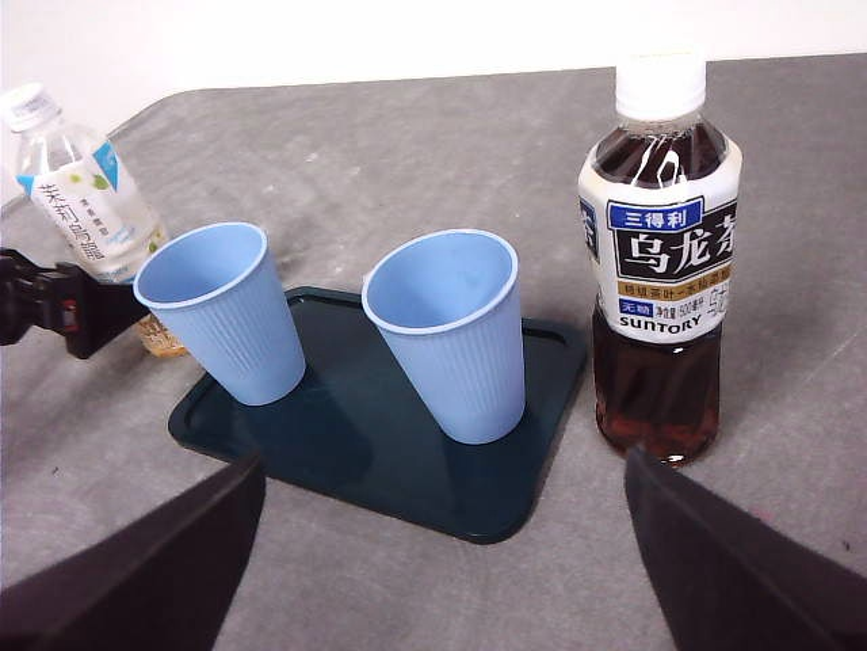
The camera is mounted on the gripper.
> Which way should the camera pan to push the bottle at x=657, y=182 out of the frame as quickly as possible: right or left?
left
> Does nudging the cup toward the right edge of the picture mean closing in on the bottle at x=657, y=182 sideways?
yes
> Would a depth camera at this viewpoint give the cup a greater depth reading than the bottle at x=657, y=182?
yes
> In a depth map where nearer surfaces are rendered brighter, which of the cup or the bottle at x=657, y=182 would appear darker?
the cup
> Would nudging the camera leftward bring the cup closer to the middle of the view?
yes
